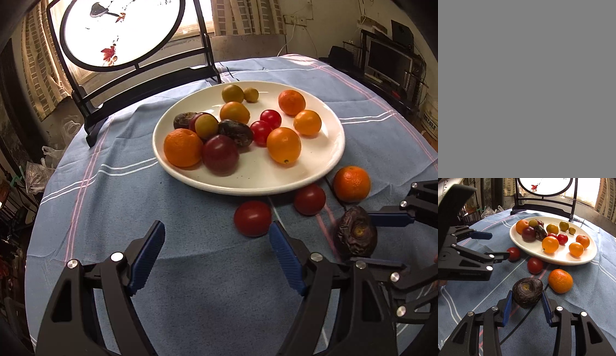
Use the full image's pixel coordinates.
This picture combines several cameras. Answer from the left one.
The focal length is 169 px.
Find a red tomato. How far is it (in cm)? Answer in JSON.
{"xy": [252, 218], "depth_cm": 12.8}
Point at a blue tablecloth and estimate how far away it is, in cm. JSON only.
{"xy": [109, 191], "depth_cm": 19.9}
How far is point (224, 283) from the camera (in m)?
0.117
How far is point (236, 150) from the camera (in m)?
0.169
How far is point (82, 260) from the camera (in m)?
0.135
